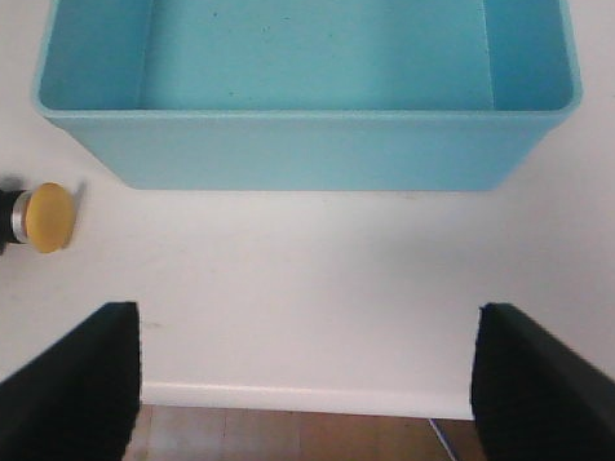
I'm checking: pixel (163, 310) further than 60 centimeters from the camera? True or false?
false

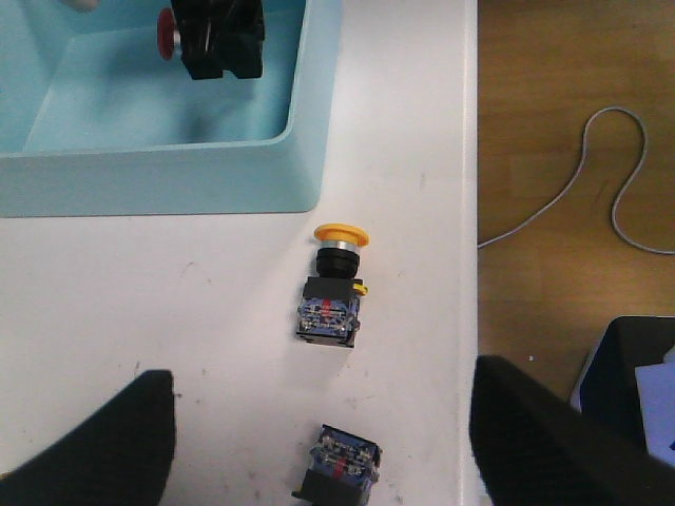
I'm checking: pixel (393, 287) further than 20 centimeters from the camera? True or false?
true

